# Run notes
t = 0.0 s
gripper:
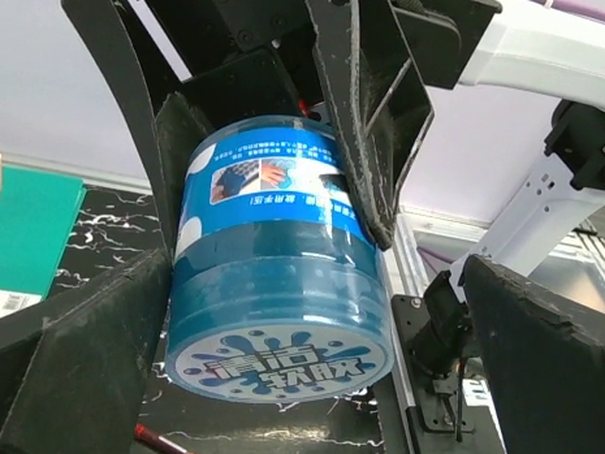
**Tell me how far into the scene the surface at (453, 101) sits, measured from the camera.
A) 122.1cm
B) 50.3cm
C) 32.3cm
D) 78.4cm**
D)

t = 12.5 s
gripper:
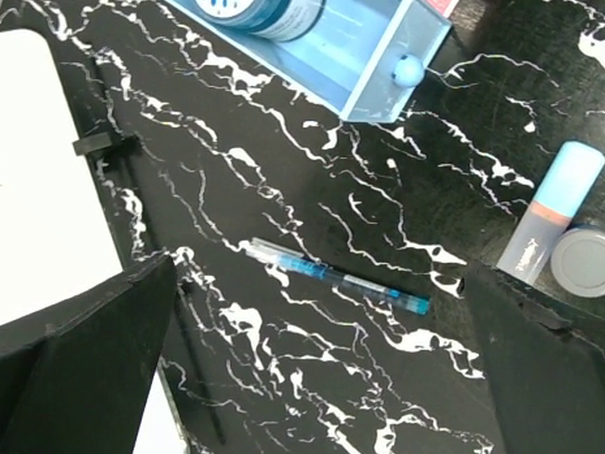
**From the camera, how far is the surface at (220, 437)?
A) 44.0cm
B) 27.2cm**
A)

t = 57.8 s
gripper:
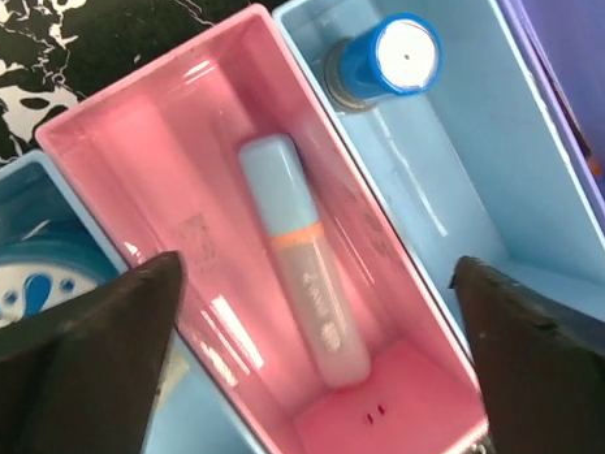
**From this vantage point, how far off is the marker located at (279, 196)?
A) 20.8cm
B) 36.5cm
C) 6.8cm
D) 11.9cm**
A)

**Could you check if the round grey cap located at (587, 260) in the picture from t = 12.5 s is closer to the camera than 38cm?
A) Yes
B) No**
A)

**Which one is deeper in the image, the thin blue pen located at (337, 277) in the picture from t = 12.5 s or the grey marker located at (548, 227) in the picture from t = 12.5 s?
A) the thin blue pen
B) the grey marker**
A)

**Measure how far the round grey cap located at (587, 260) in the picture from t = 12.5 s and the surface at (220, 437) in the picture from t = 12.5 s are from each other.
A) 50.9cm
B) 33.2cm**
B)

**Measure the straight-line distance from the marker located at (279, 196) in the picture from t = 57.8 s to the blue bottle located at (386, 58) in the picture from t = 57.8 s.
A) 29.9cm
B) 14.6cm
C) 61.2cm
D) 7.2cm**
D)

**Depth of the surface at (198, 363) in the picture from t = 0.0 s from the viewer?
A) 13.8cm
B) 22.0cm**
A)

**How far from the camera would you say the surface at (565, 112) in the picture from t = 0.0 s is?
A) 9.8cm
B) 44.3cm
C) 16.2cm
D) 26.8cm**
B)

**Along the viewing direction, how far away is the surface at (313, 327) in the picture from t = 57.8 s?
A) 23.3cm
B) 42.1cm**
A)

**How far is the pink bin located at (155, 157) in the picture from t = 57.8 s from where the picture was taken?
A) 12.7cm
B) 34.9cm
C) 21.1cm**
C)

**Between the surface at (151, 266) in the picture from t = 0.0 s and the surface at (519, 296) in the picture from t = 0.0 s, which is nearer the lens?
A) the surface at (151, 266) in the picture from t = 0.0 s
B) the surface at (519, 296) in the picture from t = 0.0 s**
B)

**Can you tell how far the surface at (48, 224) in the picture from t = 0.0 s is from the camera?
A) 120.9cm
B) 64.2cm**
B)

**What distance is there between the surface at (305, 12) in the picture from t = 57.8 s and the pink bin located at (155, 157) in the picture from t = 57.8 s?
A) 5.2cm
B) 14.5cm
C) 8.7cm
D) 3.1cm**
C)

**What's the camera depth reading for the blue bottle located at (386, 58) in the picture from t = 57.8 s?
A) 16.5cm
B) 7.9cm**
A)

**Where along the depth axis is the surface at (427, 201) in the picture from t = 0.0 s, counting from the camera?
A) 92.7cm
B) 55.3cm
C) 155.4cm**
A)

